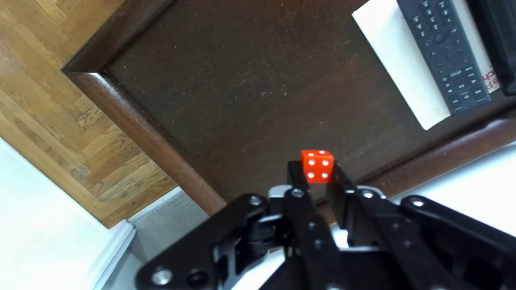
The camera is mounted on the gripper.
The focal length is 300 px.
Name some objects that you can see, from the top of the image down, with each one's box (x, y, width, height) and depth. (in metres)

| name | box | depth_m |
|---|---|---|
| black remote control | [397, 0, 94, 115] | 0.325 |
| white paper envelope | [352, 0, 148, 130] | 0.355 |

